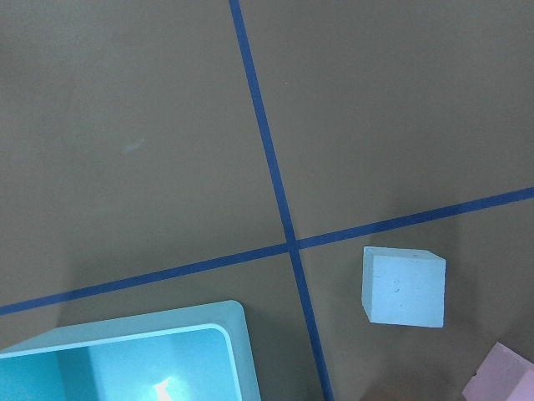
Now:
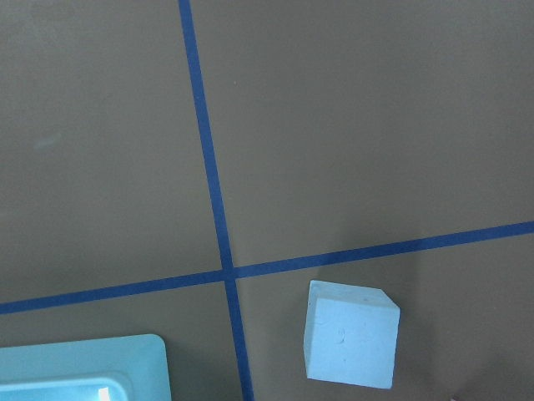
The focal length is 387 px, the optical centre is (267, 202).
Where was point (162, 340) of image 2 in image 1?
[240, 305]
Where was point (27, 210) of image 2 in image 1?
[120, 205]
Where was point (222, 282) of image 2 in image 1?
[287, 253]
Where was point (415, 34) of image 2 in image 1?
[441, 26]
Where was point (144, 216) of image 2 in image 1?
[218, 202]
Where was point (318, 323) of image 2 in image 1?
[376, 277]
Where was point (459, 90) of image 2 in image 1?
[483, 71]
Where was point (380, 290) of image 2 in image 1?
[426, 250]
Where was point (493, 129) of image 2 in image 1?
[517, 102]
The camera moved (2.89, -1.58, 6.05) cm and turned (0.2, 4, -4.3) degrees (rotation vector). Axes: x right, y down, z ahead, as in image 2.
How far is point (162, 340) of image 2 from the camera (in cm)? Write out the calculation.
In image 1: (240, 305)
Lens distortion: small
Without the rotation = (240, 305) rotated by (-0.2, -4, 4.3) degrees = (205, 304)
Disparity in x = 205 − 162 = 43 px
Pixels from centre = 205 − 267 = -62 px
Depth = (focal length × move right − pixels from centre × move ahead) ÷ disparity = (387 × 2.89 − (-62) × 6.05) ÷ 43 = (1118.43 − (-375.1)) ÷ 43 = 1493.53 ÷ 43 = 34.7 cm
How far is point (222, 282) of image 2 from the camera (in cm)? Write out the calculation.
In image 1: (287, 253)
Lens distortion: small
Without the rotation = (287, 253) rotated by (-0.2, -4, 4.3) degrees = (256, 255)
Disparity in x = 256 − 222 = 34 px
Pixels from centre = 256 − 267 = -11 px
Depth = (focal length × move right − pixels from centre × move ahead) ÷ disparity = (387 × 2.89 − (-11) × 6.05) ÷ 34 = (1118.43 − (-66.55)) ÷ 34 = 1184.98 ÷ 34 = 34.9 cm
